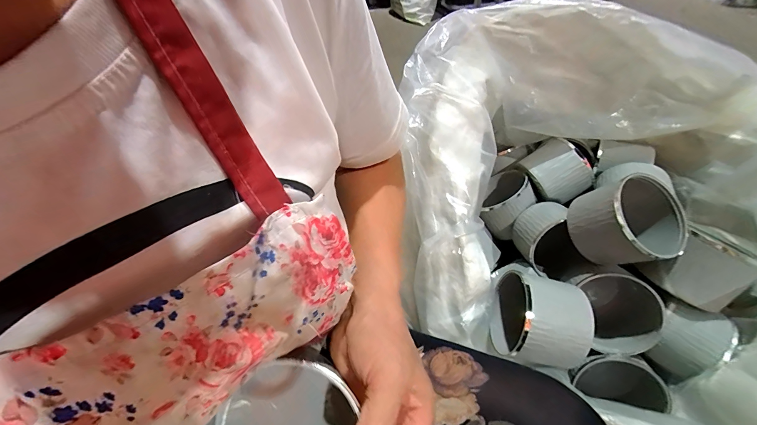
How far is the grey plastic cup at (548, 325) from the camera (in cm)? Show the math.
Endpoints: (489, 323), (594, 323)
Actual size: about 13.2 cm
Apparent size = 594 - 489 = 105 px
Focal length: about 330 px
Depth = focal length * actual size / apparent size = 330 * 13.2 / 105 = 41.5 cm
